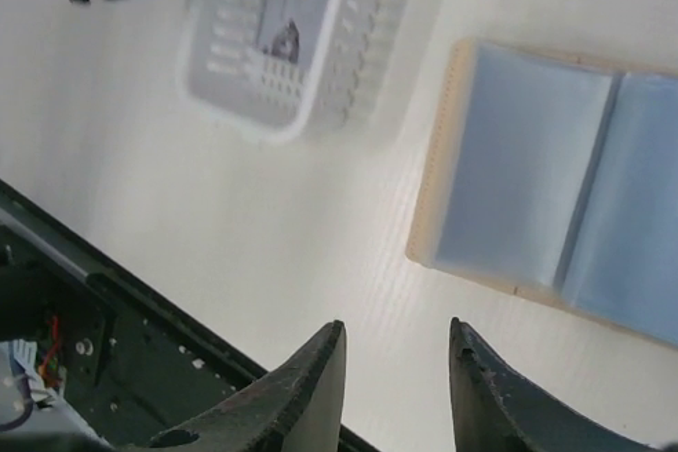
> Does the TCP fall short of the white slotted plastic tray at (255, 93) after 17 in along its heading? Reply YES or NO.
NO
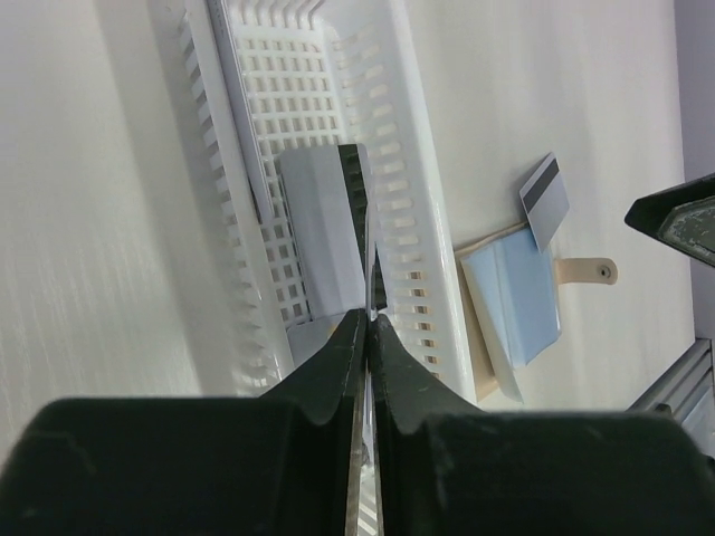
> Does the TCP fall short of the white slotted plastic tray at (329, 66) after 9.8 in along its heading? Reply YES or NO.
NO
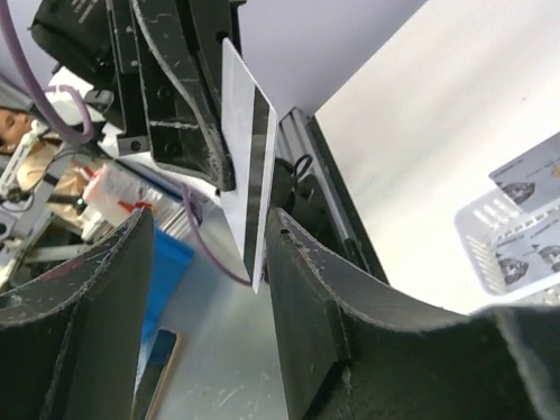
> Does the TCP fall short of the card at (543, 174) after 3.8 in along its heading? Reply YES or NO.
YES
